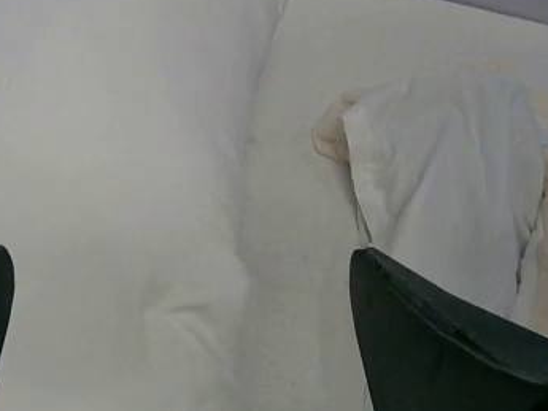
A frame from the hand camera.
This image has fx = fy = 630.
### Estimate how far from the lens the point at (261, 197) is. Measure in cm. Digits only.
63.9

### Could you work out the distance between the point at (504, 2) and the point at (150, 245) (cm)? Digits only.
69.4

### The point at (96, 88) and the point at (304, 349): which is further from the camera?
point at (304, 349)

### Which one is farther, camera-wise: the point at (504, 2) or the point at (229, 405)?
point at (504, 2)

### Give an estimate of the distance between the point at (513, 140) and the point at (304, 349). Measure in cm. Digits only.
35.6

